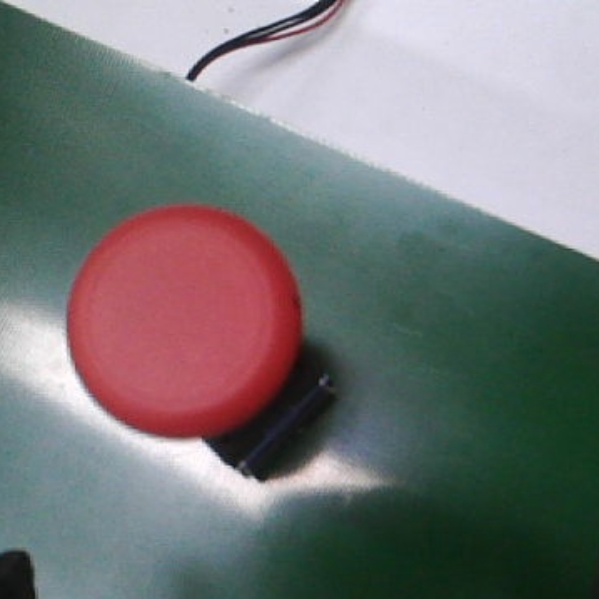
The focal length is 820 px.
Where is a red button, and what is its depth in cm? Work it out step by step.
Location: (184, 312)
Edges: (69, 321), (301, 321)
Apparent size = 301 - 69 = 232 px
Real size ≈ 3.6 cm
Depth = focal length × real size / apparent size = 820 × 3.6 / 232 = 12.7 cm
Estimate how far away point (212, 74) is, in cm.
29.3
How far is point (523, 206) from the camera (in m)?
0.280
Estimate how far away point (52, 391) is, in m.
0.204
